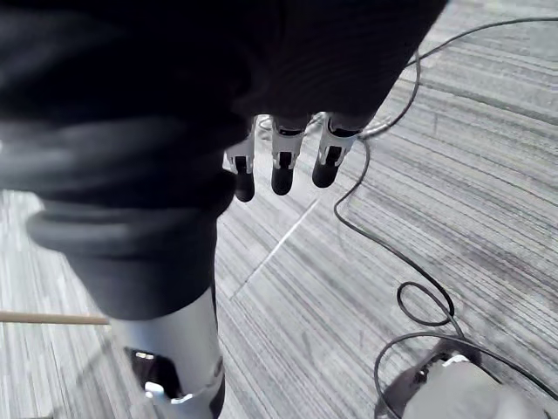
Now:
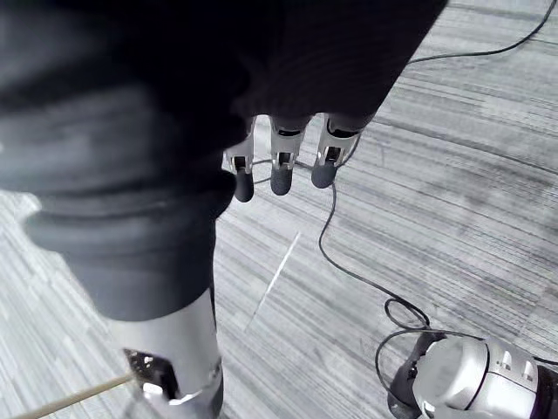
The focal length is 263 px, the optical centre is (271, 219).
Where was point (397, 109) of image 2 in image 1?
[461, 76]
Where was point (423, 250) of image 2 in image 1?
[465, 237]
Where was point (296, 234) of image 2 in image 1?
[313, 201]
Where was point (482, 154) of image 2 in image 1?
out of view
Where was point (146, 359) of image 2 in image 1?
on the gripper
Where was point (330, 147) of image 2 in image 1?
on the gripper
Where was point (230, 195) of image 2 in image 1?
on the gripper
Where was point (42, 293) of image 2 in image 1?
hidden
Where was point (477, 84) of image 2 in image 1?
out of view
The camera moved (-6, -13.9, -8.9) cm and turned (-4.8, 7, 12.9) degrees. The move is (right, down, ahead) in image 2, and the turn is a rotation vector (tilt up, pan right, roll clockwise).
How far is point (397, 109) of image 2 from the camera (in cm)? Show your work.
Same point in image 1: (461, 76)
Lens distortion: small
Corrected for the turn = (461, 76) rotated by (4.8, -7, -12.9) degrees = (388, 22)
Disparity in y = 22 - 109 = -87 px
Pixels from centre = 22 - 219 = -197 px
Depth = (focal length · move down - pixels from centre · move ahead) / disparity = (263 · (-13.9) - (-197) · (-8.9)) / (-87) = (-3655.7 - 1753.3) / (-87) = -5409 / (-87) = 62.2 cm
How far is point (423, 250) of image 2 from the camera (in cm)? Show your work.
Same point in image 1: (465, 237)
Lens distortion: small
Corrected for the turn = (465, 237) rotated by (4.8, -7, -12.9) degrees = (417, 177)
Disparity in y = 177 - 250 = -73 px
Pixels from centre = 177 - 219 = -42 px
Depth = (focal length · move down - pixels from centre · move ahead) / disparity = (263 · (-13.9) - (-42) · (-8.9)) / (-73) = (-3655.7 - 373.8) / (-73) = -4029.5 / (-73) = 55.2 cm
